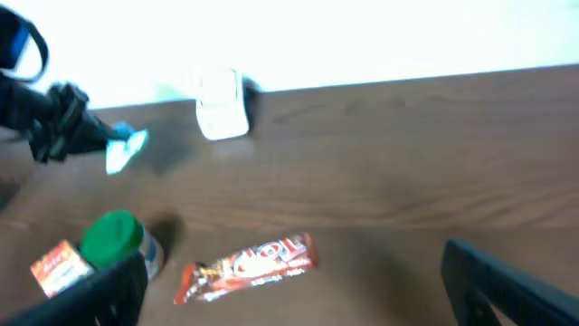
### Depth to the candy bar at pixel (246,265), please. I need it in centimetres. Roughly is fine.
Close to 36 cm.

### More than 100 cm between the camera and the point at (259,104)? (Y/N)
N

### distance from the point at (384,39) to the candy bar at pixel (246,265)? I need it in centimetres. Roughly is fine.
About 46 cm, straight-line.

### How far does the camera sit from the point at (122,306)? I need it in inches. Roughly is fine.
Estimated at 3 in.

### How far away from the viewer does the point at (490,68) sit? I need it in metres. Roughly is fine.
Estimated at 0.56 m.

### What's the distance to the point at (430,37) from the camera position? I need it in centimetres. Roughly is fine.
Roughly 53 cm.

